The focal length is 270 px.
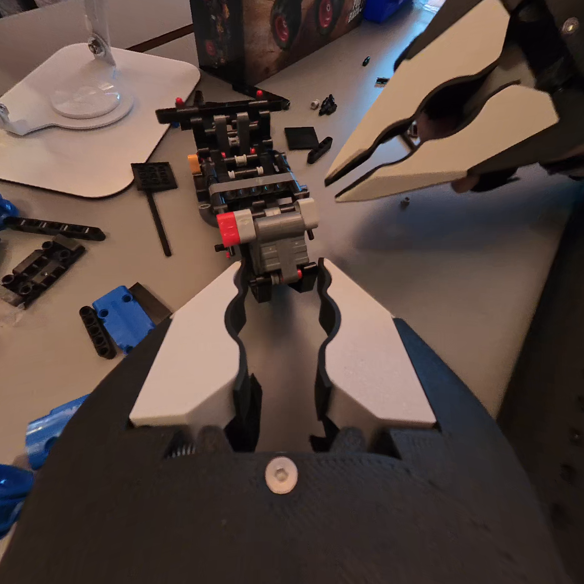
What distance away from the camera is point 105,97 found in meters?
0.258

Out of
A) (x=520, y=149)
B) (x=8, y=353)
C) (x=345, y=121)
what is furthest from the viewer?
(x=345, y=121)

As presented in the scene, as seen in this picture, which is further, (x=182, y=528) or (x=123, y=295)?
(x=123, y=295)

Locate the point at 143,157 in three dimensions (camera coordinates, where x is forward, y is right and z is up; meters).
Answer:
(0.240, -0.139, 0.125)

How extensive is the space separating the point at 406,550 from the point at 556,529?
16.5cm

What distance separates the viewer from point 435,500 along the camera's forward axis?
0.047 meters

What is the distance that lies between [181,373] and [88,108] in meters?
0.315

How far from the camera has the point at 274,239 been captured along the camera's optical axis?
0.417 feet

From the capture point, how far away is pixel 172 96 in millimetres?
284

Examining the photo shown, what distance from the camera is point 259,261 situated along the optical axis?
133 millimetres

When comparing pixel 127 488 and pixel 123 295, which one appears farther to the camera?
pixel 123 295

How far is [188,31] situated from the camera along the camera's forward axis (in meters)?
0.354

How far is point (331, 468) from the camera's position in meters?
0.050

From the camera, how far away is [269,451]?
0.510 feet

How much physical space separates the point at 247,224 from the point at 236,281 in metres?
0.029

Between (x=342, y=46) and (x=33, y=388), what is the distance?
0.515 m

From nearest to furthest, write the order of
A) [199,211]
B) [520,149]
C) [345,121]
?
[520,149]
[199,211]
[345,121]

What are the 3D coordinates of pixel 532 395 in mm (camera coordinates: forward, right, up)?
(172, 148, -64)

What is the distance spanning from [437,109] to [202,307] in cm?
17.2

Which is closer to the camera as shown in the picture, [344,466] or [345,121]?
[344,466]

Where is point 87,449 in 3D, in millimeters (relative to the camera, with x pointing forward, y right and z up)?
(55, -44, -33)

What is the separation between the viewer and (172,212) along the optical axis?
221mm

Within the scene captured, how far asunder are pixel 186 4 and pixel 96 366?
527mm
